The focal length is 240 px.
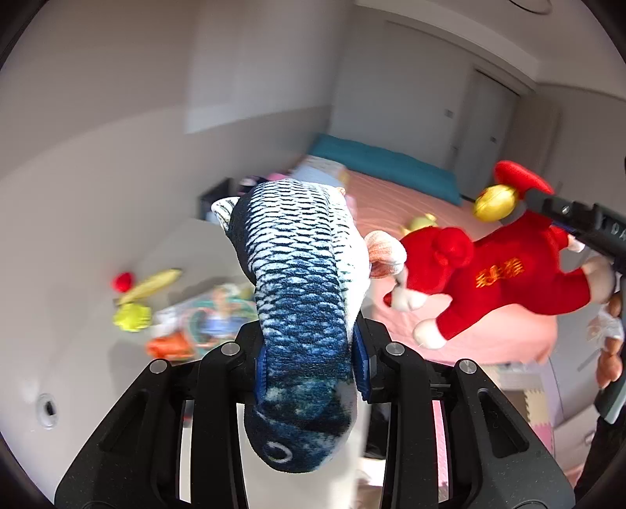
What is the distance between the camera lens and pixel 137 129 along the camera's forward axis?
313mm

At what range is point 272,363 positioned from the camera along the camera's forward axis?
7.8 cm

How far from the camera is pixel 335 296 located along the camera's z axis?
0.088 meters

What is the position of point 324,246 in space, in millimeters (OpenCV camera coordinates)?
(4, -1, 92)

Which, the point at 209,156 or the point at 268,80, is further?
the point at 268,80

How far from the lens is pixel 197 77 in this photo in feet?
1.334

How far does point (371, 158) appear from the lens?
187.5 cm

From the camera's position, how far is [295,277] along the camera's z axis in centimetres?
8.7

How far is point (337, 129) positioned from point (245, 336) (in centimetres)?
298.2

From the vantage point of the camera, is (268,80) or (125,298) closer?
(125,298)

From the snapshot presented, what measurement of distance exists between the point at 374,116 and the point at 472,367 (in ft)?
9.838

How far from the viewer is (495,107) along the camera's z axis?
239.5 cm

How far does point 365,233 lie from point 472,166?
10.570 feet

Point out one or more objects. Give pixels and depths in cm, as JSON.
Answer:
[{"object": "pink bed", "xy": [391, 204], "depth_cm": 152.5}, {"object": "fish plush", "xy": [297, 282], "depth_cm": 8.6}]

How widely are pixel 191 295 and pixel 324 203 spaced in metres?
0.359

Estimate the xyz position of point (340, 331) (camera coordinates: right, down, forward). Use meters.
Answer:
(0.009, 0.030, 0.085)

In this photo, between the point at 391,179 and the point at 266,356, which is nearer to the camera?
the point at 266,356

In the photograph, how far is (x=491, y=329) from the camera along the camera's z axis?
0.869 m
